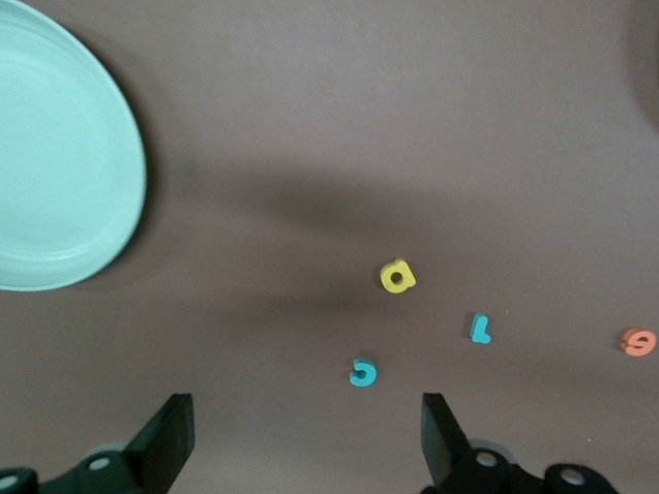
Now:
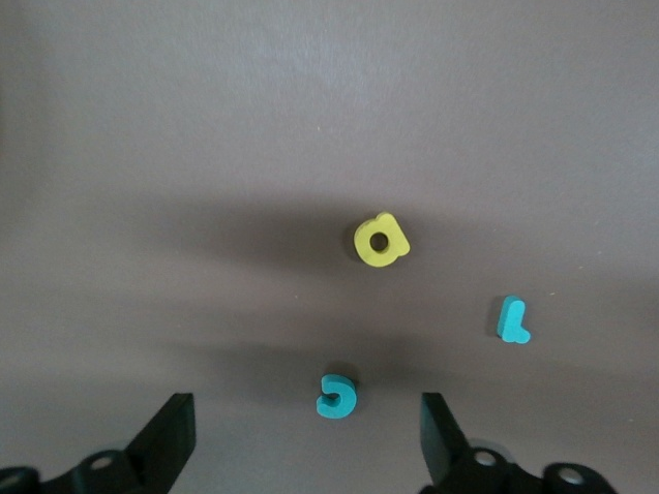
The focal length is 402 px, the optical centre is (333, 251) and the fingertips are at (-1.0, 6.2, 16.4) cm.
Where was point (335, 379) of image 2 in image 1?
[363, 361]
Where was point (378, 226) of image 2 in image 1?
[396, 268]
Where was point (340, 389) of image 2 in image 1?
[366, 367]
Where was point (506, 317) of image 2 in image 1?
[475, 326]
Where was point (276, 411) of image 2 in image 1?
[323, 380]
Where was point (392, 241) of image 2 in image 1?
[405, 277]
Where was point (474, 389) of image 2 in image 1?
[453, 371]
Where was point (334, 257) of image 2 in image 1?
[367, 285]
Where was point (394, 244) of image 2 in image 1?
[406, 279]
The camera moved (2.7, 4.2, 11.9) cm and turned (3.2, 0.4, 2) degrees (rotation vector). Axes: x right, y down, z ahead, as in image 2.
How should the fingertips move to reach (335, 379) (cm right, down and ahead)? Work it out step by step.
In image 1: (363, 361)
Lens distortion: small
Without the rotation = (363, 361) rotated by (-3.2, -0.4, -2) degrees = (365, 384)
Parallax in x = 365 - 335 = 30 px
Pixels from centre = 365 - 333 = 32 px
Depth = (focal length · move right - pixels from centre · move ahead) / parallax = (402 · 2.7 - 32 · 11.9) / 30 = (1085.4 - 380.8) / 30 = 704.6 / 30 = 23.5 cm
Right of the camera = (x - centre x) · depth / focal length = (335 - 333) · 23.5 / 402 = 0.1 cm
Down from the camera = (y - centre y) · depth / focal length = (379 - 251) · 23.5 / 402 = 7.5 cm
Offset = (right, down, depth) - fingertips = (0.1, 7.5, 23.5) - (-1.0, 6.2, 16.4) = (1.1, 1.3, 7.1) cm
Is that point where the fingertips would close? no
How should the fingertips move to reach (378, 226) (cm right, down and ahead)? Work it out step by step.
In image 1: (396, 268)
Lens distortion: small
Without the rotation = (396, 268) rotated by (-3.2, -0.4, -2) degrees = (394, 288)
Parallax in y = 288 - 226 = 62 px
Pixels from centre = 288 - 251 = 37 px
Depth = (focal length · move down - pixels from centre · move ahead) / parallax = (402 · 4.2 - 37 · 11.9) / 62 = (1688.4 - 440.3) / 62 = 1248.1 / 62 = 20.1 cm
Right of the camera = (x - centre x) · depth / focal length = (378 - 333) · 20.1 / 402 = 2.3 cm
Down from the camera = (y - centre y) · depth / focal length = (226 - 251) · 20.1 / 402 = -1.3 cm
Offset = (right, down, depth) - fingertips = (2.3, -1.3, 20.1) - (-1.0, 6.2, 16.4) = (3.3, -7.5, 3.7) cm
Is that point where the fingertips would close? no
